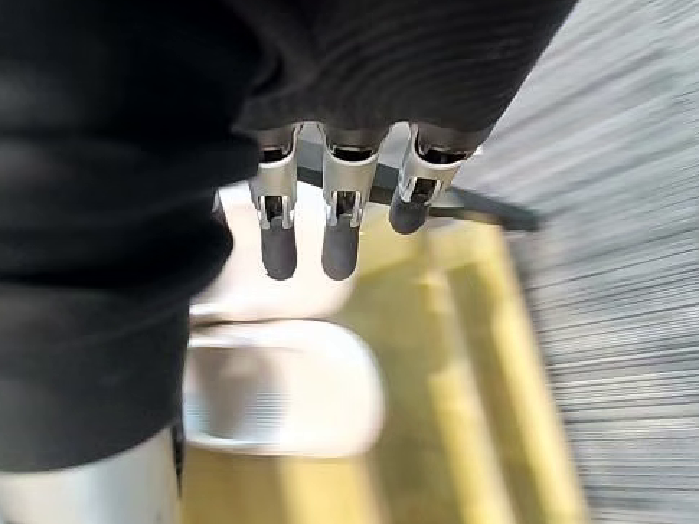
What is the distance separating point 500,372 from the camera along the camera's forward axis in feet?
1.714

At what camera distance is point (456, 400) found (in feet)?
1.331

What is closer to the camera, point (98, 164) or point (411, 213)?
point (98, 164)

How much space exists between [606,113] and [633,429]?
0.370 meters

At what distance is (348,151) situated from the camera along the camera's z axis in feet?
0.378

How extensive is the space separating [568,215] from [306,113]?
57.1 centimetres

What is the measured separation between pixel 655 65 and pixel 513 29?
576 mm

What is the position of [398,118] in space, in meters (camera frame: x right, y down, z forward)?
(0.008, -0.025, 0.077)

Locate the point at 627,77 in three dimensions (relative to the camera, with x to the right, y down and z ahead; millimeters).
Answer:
(312, -208, 527)

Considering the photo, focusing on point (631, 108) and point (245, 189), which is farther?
point (631, 108)

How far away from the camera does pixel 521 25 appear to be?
0.059 meters

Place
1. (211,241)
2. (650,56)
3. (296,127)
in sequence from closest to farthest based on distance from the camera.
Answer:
(211,241), (296,127), (650,56)

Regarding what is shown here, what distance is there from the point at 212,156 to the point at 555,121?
61.6cm

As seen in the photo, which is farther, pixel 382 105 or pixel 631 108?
pixel 631 108

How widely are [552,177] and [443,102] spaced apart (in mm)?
566

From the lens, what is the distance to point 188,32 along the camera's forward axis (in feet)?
0.134

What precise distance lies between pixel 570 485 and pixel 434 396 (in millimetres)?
221

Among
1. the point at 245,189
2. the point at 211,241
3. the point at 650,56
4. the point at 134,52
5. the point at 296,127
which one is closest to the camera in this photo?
the point at 134,52

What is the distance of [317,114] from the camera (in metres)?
0.072

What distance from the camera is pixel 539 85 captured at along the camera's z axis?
59.0 cm

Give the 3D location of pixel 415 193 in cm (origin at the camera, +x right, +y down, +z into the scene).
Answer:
(2.1, -2.1, 14.0)

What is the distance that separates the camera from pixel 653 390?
0.510 metres

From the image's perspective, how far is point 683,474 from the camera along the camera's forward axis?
49.0 cm
